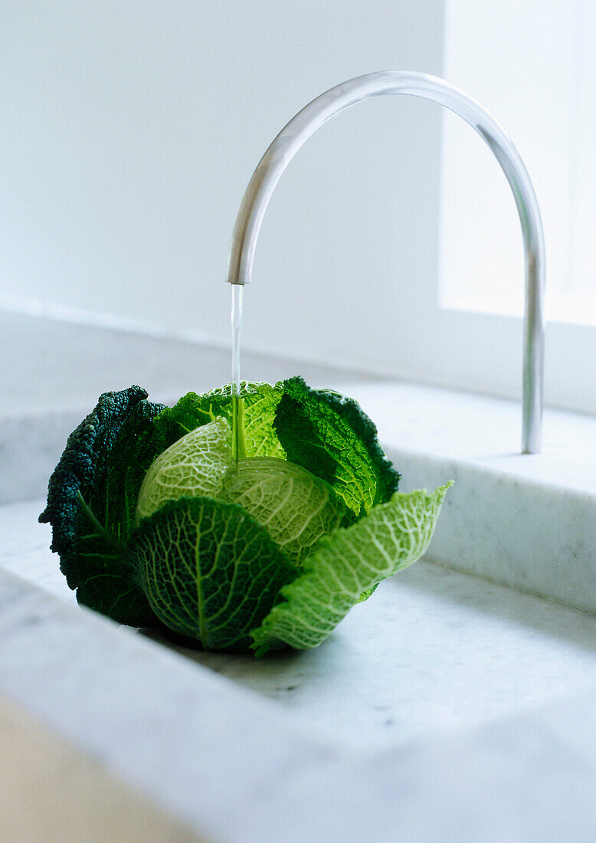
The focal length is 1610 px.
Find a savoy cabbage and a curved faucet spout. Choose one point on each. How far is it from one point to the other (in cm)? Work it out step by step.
Savoy cabbage: at (232, 513), depth: about 102.8 cm
Curved faucet spout: at (503, 158), depth: about 131.0 cm
Gap in the image plane: about 34.3 cm
Depth gap = 131.0 - 102.8 = 28.2 cm
Straight-line distance = sqrt(gap in the image plane^2 + depth gap^2) = sqrt(34.3^2 + 28.2^2) = 44.4 cm
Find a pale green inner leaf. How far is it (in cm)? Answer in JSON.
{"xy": [351, 569], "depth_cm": 102.7}
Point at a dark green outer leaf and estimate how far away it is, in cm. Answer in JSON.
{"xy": [102, 503], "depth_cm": 114.6}
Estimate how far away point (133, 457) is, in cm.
117.9
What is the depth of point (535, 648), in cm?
117.5
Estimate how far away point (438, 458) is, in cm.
138.6
